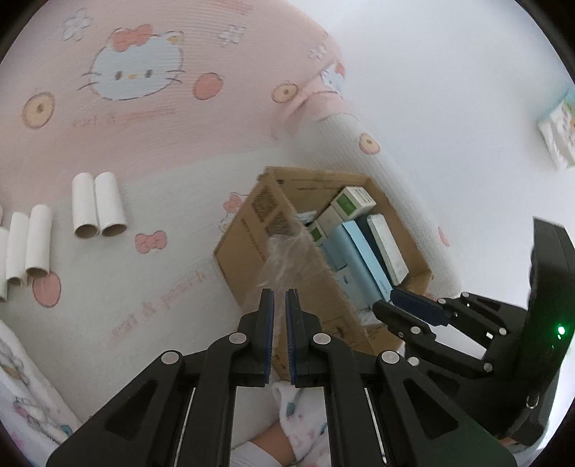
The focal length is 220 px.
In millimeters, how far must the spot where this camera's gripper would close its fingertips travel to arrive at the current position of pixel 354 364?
72

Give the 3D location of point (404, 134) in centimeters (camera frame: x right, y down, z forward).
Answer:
(30.7, -26.6, 45.3)

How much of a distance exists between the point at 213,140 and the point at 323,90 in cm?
30.1

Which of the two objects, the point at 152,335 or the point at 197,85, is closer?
the point at 152,335

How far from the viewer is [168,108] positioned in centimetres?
33.8

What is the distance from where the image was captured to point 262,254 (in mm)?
253

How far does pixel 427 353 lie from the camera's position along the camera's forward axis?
0.384ft

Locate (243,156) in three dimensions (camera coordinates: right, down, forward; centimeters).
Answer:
(-9.9, -20.5, 51.4)

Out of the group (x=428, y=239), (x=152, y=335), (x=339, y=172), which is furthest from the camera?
(x=428, y=239)

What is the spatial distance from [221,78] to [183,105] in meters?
0.099

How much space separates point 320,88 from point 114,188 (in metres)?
0.505

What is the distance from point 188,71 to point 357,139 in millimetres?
385

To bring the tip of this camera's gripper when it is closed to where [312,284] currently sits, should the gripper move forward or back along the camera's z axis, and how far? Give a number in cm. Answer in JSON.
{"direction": "forward", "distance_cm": 7.6}

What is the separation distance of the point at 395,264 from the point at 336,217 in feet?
0.458

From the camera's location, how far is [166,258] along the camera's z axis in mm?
305

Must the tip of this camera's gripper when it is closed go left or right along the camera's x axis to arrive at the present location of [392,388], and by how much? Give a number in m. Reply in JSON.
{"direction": "right", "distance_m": 0.033}

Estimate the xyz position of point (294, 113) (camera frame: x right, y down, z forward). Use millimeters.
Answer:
(27, -323, 498)

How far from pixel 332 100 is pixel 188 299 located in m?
0.524

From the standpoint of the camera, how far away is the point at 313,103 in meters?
0.464

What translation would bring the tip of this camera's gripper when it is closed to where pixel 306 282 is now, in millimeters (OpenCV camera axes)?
(22, 7, 80)

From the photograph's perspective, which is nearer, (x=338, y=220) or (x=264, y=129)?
(x=338, y=220)

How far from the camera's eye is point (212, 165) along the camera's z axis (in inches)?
17.84

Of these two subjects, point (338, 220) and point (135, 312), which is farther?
point (338, 220)

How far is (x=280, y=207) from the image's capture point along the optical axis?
8.55 inches

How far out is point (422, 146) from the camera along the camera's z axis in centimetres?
43.3

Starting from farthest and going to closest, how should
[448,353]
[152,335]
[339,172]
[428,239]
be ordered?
[428,239] → [339,172] → [152,335] → [448,353]

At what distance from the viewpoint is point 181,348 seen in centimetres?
25.1
